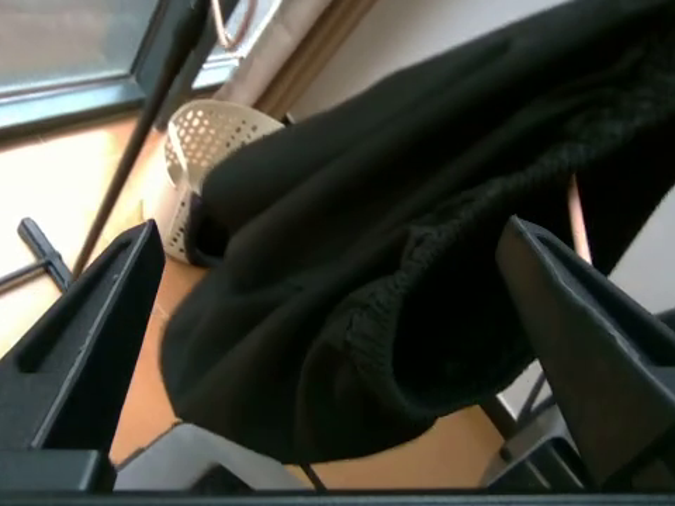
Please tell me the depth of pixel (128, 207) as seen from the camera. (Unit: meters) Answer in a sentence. Pixel (128, 207) is at a depth of 1.255 meters.
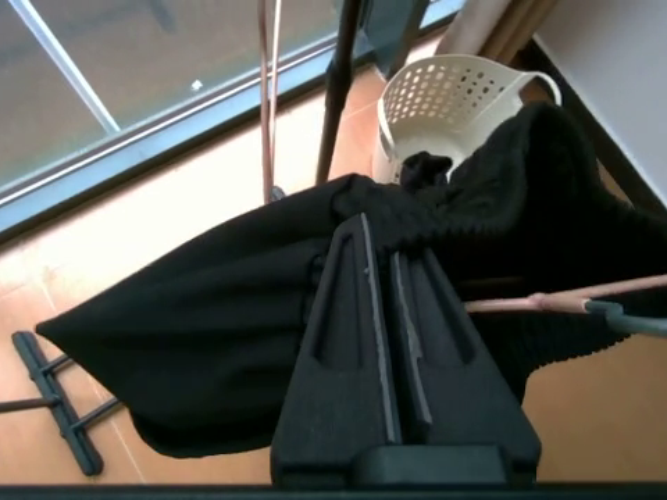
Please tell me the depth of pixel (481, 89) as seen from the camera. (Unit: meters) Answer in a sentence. Pixel (481, 89) is at a depth of 1.205 meters.
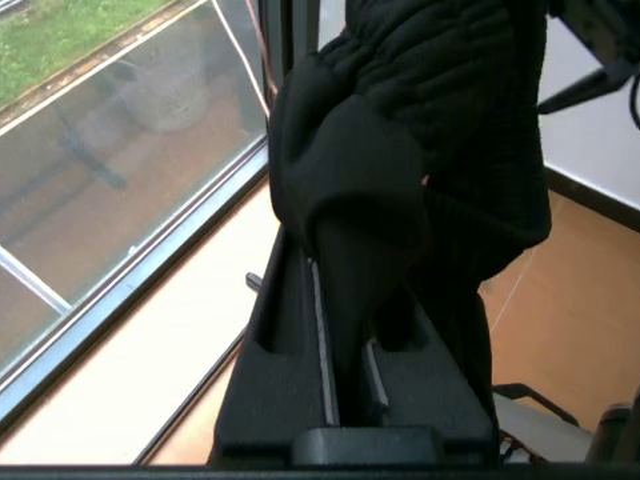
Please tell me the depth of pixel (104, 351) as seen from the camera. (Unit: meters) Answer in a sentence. Pixel (104, 351) is at a depth of 1.302 meters.
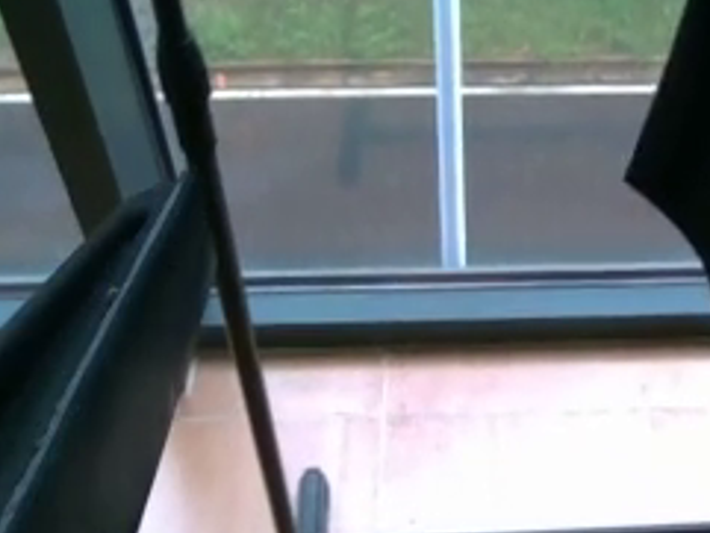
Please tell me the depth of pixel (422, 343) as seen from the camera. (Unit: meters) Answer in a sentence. Pixel (422, 343) is at a depth of 1.567 meters.
